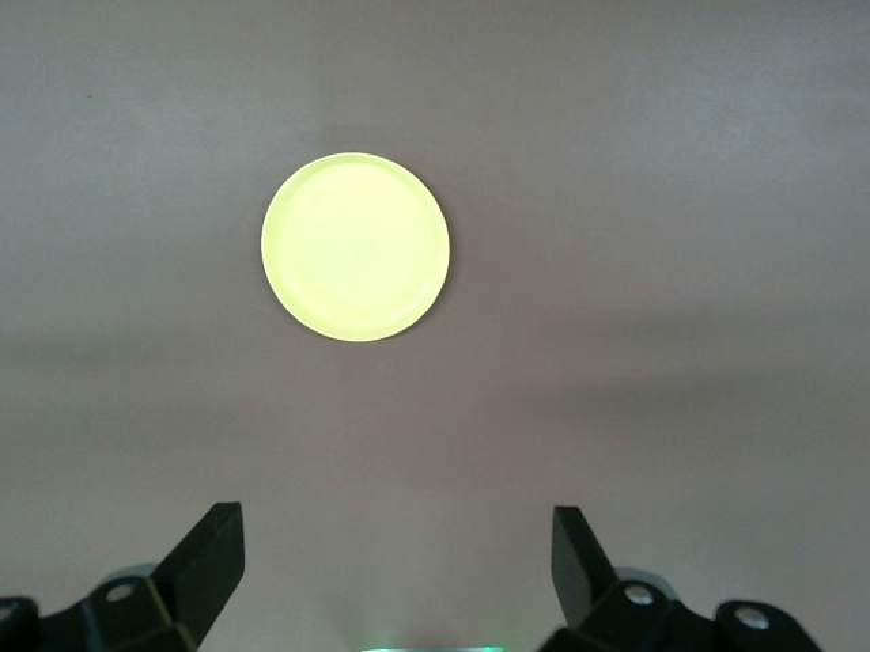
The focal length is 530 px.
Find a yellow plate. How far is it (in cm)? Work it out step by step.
Position in the image: (355, 245)
Edge pixels: (261, 247), (449, 247)
Size in pixels = 449 - 261 = 188 px
Real size: about 18.6 cm
Depth = focal length * real size / size in pixels = 530 * 18.6 / 188 = 52.4 cm
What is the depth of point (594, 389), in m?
0.570
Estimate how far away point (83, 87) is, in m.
0.498
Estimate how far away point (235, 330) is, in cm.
55.4
